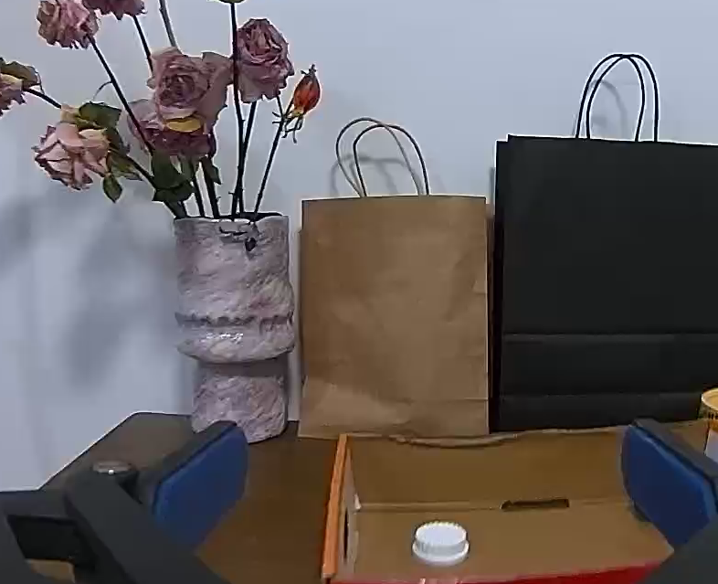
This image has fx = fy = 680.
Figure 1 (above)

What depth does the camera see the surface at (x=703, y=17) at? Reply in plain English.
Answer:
The surface at (x=703, y=17) lies at roughly 711 millimetres from the camera.
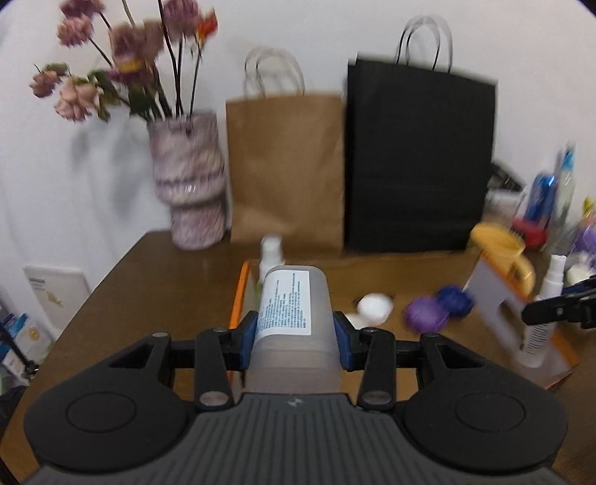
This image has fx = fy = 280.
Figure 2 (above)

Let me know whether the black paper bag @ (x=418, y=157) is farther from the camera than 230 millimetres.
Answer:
yep
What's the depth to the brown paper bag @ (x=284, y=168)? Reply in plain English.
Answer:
From where the picture was taken, the brown paper bag @ (x=284, y=168) is about 460 millimetres away.
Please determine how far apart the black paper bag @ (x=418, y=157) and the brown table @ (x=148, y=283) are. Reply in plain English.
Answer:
The 3D distance between the black paper bag @ (x=418, y=157) and the brown table @ (x=148, y=283) comes to 479 millimetres.
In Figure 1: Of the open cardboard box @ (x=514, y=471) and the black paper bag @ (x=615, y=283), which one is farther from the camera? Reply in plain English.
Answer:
Measured from the camera, the farther of the black paper bag @ (x=615, y=283) and the open cardboard box @ (x=514, y=471) is the black paper bag.
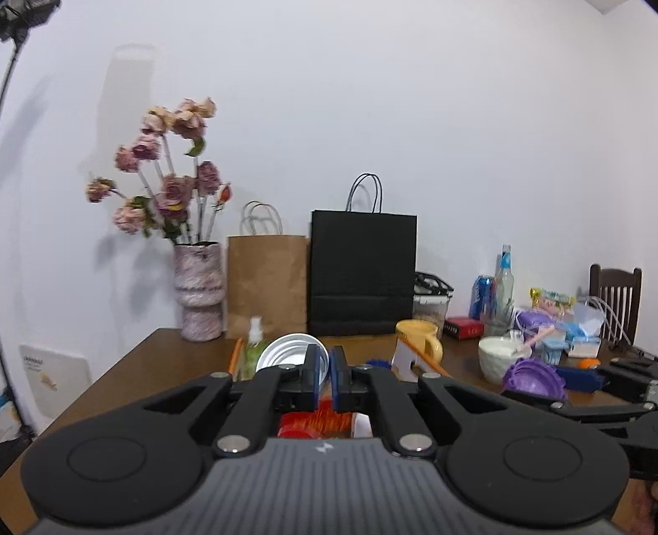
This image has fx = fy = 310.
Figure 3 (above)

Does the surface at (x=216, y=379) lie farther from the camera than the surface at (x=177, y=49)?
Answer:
nope
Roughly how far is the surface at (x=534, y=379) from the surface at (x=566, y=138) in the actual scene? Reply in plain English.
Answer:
The surface at (x=534, y=379) and the surface at (x=566, y=138) sit about 1162 millimetres from each other.
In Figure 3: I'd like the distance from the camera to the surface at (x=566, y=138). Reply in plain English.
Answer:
The picture puts the surface at (x=566, y=138) at a depth of 858 millimetres.
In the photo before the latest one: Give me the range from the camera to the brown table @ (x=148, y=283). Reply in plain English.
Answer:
The camera sees the brown table @ (x=148, y=283) at a depth of 406 millimetres.
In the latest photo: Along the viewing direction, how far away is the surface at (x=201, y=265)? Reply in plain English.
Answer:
The estimated depth of the surface at (x=201, y=265) from the camera is 692 millimetres.
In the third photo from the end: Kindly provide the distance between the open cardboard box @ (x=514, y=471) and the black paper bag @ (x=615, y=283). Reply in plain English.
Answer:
A string stretched from the open cardboard box @ (x=514, y=471) to the black paper bag @ (x=615, y=283) would measure 231 millimetres.
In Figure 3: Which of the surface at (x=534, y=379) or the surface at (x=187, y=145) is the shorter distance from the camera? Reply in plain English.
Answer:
Comparing how far the surface at (x=534, y=379) and the surface at (x=187, y=145) are from the camera, the nearer is the surface at (x=534, y=379).
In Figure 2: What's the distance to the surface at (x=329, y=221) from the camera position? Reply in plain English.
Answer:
The surface at (x=329, y=221) sits 478 millimetres from the camera.
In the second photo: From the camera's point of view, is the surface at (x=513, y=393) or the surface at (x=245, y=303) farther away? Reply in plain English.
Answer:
Of the two, the surface at (x=245, y=303) and the surface at (x=513, y=393), the farther is the surface at (x=245, y=303).
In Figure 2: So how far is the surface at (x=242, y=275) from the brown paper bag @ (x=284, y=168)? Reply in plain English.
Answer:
The segment joining the surface at (x=242, y=275) and the brown paper bag @ (x=284, y=168) has a length of 232 millimetres.
